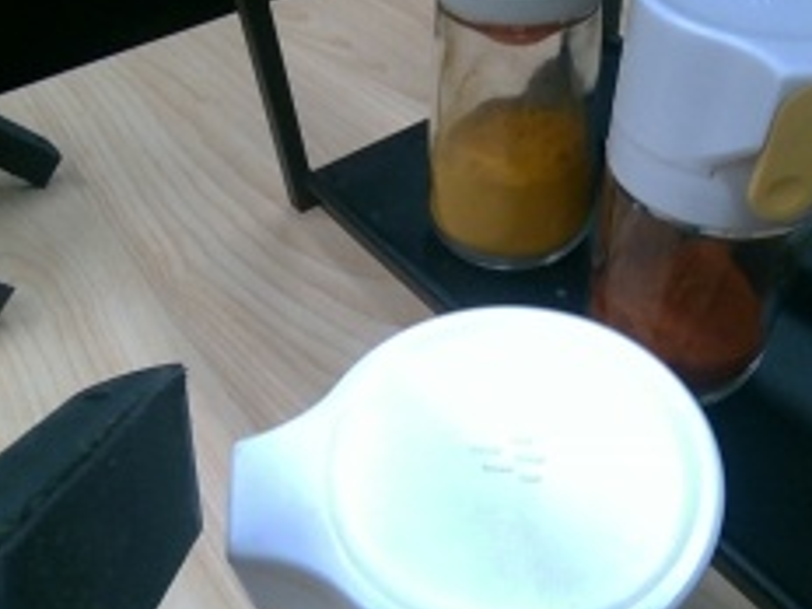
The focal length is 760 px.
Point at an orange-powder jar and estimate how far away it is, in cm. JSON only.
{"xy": [516, 131], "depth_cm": 25.3}
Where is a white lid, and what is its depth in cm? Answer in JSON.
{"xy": [516, 491], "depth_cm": 10.3}
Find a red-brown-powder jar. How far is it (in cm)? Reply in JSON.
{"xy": [726, 148], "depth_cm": 17.0}
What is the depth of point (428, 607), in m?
0.09
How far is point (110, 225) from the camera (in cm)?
35.2
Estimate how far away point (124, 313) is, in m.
0.31
